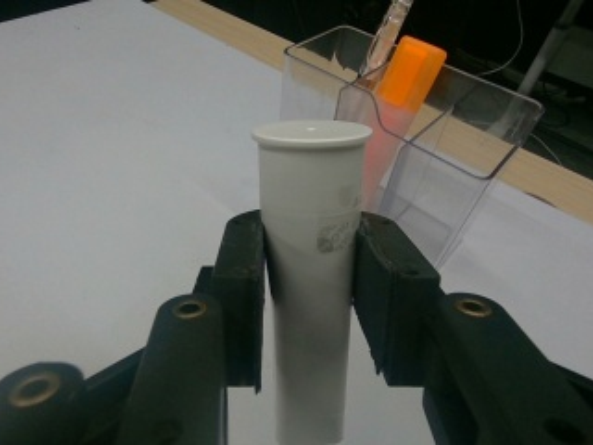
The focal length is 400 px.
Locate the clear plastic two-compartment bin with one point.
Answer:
(475, 139)

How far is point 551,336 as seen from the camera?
236 millimetres

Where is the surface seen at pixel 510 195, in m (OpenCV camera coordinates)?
(0.163, -0.021, 0.316)

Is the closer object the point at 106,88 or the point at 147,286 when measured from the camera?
the point at 147,286

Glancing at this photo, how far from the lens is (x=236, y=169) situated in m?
0.306

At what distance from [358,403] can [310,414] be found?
0.342ft

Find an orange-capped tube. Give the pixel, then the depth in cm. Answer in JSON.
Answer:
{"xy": [410, 71], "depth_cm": 22.2}

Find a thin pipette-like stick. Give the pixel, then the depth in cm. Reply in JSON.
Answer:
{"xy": [386, 32], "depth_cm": 23.2}

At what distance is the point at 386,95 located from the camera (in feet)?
0.761

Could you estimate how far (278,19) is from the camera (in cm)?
149.7

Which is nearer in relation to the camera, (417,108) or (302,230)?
(302,230)

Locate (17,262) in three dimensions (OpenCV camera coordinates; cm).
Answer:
(-16.6, 2.4, 22.9)

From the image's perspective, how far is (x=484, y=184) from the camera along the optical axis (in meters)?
0.187

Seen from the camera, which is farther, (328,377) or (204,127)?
(204,127)

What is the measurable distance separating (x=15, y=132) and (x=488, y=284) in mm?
366

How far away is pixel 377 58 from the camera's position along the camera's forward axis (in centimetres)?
23.8

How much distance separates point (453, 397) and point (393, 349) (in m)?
0.014

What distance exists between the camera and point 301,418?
0.106 meters

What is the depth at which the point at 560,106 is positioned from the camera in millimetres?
1723

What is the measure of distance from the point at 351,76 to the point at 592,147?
165.9 cm
